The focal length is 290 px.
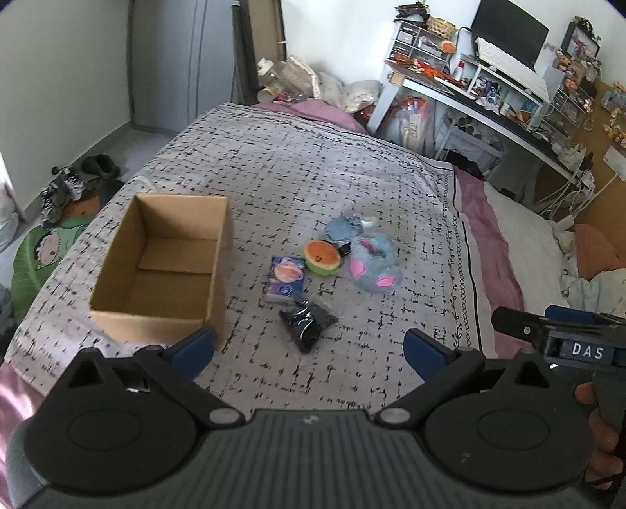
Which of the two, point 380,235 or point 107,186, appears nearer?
point 380,235

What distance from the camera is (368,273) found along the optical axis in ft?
1.36

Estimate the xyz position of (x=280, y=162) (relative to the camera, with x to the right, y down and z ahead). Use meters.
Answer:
(-0.068, -0.224, 0.636)

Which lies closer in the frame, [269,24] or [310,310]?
[310,310]

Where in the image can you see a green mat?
[47,243]

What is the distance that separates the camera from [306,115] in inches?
33.33

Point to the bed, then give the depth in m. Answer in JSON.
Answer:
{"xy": [313, 156], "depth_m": 0.681}

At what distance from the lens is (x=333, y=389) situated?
0.34 m

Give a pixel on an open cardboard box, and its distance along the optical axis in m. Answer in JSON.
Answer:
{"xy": [160, 269], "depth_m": 0.398}

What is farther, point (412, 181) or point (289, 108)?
point (289, 108)

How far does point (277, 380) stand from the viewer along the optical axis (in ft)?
1.10

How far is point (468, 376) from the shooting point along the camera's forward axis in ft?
0.24

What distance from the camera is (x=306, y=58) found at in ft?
3.50

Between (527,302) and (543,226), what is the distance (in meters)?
0.45

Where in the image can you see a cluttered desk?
(488, 102)

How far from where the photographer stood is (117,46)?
37.90 inches

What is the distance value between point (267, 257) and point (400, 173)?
453 millimetres

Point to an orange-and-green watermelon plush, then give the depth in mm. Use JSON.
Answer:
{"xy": [321, 257], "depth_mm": 433}

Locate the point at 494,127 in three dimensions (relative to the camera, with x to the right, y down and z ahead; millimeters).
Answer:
(588, -427, 722)

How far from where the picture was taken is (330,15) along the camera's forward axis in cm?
89.4

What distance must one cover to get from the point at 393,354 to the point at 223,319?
0.24 metres

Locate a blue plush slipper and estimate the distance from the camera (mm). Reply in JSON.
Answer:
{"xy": [373, 262], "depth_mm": 409}

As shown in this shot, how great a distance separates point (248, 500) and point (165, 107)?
176.8cm
